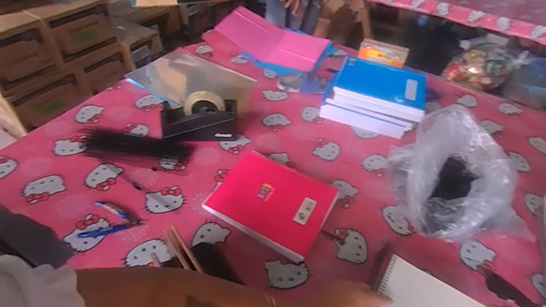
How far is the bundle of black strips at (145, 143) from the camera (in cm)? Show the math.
Endpoints: (84, 137), (193, 151)
Actual size ≈ 29.3 cm
Apparent size = √((193 − 84)² + (151 − 137)²) = 110 px
Focal length ≈ 320 px
Distance from the camera = focal length × actual size / apparent size = 320 × 29.3 / 110 = 85.2 cm
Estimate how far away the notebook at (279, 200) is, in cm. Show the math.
Endpoints: (224, 178), (319, 232)
Actual size ≈ 25.6 cm
Apparent size = √((319 − 224)² + (232 − 178)²) = 109 px
Distance from the camera = focal length × actual size / apparent size = 320 × 25.6 / 109 = 75.2 cm
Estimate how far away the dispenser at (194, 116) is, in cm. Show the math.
Endpoints: (160, 116), (237, 116)
Actual size ≈ 20.5 cm
Apparent size = 237 − 160 = 77 px
Distance from the camera = focal length × actual size / apparent size = 320 × 20.5 / 77 = 85.2 cm
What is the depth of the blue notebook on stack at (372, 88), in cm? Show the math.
Endpoints: (339, 70), (425, 102)
Actual size ≈ 27.8 cm
Apparent size = √((425 − 339)² + (102 − 70)²) = 92 px
Distance from the camera = focal length × actual size / apparent size = 320 × 27.8 / 92 = 96.7 cm
